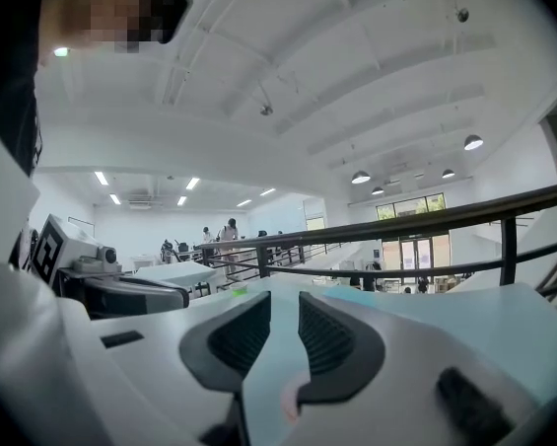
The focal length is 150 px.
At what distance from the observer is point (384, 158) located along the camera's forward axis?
5073 millimetres

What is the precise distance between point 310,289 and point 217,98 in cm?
358.8

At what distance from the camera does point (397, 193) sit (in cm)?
524.6

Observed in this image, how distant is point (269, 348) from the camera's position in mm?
305

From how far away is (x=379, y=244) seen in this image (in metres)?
7.269

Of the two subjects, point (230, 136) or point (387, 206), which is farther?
point (387, 206)

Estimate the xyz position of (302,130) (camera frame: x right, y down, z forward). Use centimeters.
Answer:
(69.2, -272.4, 391.8)

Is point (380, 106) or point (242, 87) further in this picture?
point (380, 106)

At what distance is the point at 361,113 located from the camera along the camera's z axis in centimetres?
318.9

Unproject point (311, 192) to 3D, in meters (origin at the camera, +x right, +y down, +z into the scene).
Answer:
(1.132, -1.047, 5.017)

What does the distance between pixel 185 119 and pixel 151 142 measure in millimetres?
862

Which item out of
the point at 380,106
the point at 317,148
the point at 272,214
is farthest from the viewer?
the point at 272,214

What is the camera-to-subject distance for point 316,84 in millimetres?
2383

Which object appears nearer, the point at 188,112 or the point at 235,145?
the point at 188,112

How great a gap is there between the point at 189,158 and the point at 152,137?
2.564 ft

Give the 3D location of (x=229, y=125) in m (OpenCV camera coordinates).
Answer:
(-1.118, -2.186, 2.898)

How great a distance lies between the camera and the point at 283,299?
59.1 cm

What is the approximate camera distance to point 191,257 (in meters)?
6.282

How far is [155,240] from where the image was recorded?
5109mm

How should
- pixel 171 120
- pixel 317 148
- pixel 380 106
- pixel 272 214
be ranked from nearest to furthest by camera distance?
1. pixel 171 120
2. pixel 380 106
3. pixel 317 148
4. pixel 272 214

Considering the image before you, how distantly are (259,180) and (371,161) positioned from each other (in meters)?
5.082

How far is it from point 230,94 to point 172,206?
5038 mm

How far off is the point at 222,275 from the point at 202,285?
6.121ft
